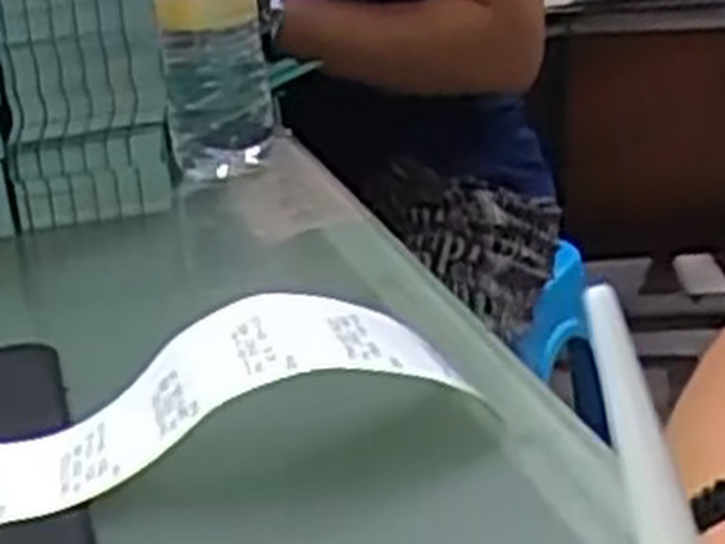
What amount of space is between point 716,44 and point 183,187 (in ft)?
3.295

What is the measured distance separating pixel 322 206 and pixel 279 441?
0.939ft

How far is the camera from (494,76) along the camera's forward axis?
46.09 inches

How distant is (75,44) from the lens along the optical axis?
68.1 cm

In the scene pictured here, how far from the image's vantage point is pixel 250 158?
76.6 centimetres

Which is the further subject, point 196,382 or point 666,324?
point 666,324

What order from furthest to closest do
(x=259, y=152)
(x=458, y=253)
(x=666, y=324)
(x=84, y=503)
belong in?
(x=666, y=324)
(x=458, y=253)
(x=259, y=152)
(x=84, y=503)

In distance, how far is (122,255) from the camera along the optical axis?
0.719 meters

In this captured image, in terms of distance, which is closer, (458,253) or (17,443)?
(17,443)

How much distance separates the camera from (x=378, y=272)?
1.999 feet

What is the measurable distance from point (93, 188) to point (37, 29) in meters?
0.095

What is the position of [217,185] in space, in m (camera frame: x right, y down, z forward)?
(-0.086, -0.052, 0.751)

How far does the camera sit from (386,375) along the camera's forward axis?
42.5 centimetres

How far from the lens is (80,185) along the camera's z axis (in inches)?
27.79

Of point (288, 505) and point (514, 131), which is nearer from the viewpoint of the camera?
point (288, 505)

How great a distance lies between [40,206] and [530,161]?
65.6cm

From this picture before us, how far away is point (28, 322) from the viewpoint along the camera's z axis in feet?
2.342

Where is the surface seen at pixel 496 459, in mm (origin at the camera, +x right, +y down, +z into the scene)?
(44, 62, 436)

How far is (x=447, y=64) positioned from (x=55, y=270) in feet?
1.703

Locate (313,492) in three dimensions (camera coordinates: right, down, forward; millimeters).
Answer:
(-17, 74, 433)

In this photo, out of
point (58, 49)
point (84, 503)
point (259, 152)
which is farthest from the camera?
point (259, 152)

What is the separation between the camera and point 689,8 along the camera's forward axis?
1569 millimetres

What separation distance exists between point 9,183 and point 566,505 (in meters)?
0.397
